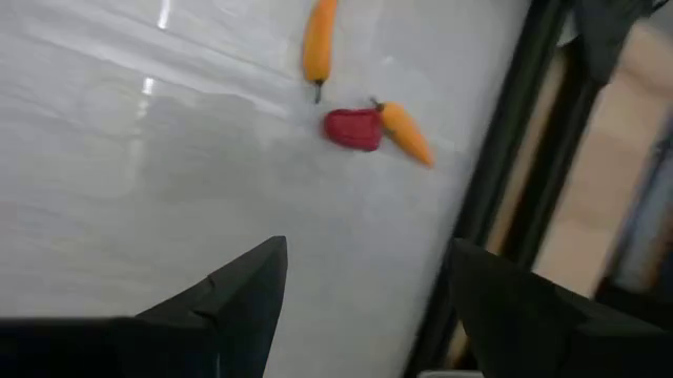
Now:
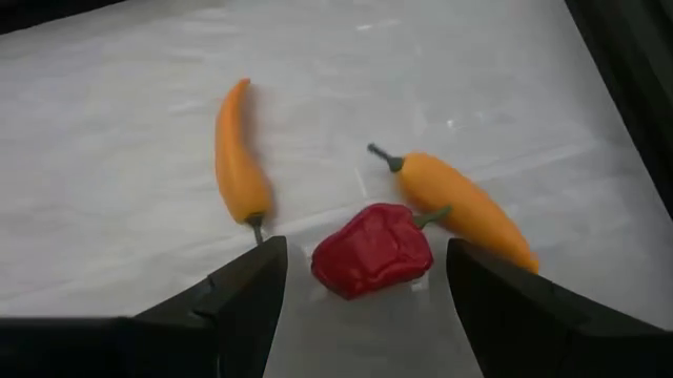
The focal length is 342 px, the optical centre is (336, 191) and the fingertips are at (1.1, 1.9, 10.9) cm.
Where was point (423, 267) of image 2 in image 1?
[374, 148]
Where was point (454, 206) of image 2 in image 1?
[398, 132]
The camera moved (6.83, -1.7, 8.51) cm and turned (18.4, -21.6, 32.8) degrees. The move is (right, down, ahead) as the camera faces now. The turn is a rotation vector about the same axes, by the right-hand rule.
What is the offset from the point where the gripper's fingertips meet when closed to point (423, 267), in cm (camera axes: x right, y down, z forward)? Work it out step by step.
In image 1: (374, 148)
Lens distortion: small
Corrected for the turn = (374, 148) rotated by (-18.4, 21.6, -32.8) degrees = (509, 200)
Shift in x = 509 - 423 = 86 px
Pixels from centre = 509 - 336 = 173 px
Depth = (focal length × move right - pixels from centre × move ahead) / shift = (342 × 6.83 - 173 × 8.51) / 86 = (2335.86 - 1472.23) / 86 = 863.63 / 86 = 10.0 cm
Right of the camera = (x - centre x) × depth / focal length = (423 - 336) × 10.0 / 342 = 2.5 cm
Down from the camera = (y - centre y) × depth / focal length = (267 - 191) × 10.0 / 342 = 2.2 cm
From the fingertips = (right, down, depth) - fingertips = (2.5, 2.2, 10.0) - (1.1, 1.9, 10.9) = (1.4, 0.3, -0.9) cm
Between the fingers? yes
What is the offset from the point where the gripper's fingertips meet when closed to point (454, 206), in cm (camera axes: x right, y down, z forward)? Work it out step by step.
In image 1: (398, 132)
Lens distortion: small
Corrected for the turn = (398, 132) rotated by (-18.4, 21.6, -32.8) degrees = (521, 171)
Shift in x = 521 - 454 = 67 px
Pixels from centre = 521 - 336 = 185 px
Depth = (focal length × move right - pixels from centre × move ahead) / shift = (342 × 6.83 - 185 × 8.51) / 67 = (2335.86 - 1574.35) / 67 = 761.51 / 67 = 11.4 cm
Right of the camera = (x - centre x) × depth / focal length = (454 - 336) × 11.4 / 342 = 3.9 cm
Down from the camera = (y - centre y) × depth / focal length = (206 - 191) × 11.4 / 342 = 0.5 cm
From the fingertips = (right, down, depth) - fingertips = (3.9, 0.5, 11.4) - (1.1, 1.9, 10.9) = (2.8, -1.4, 0.5) cm
Between the fingers? maybe
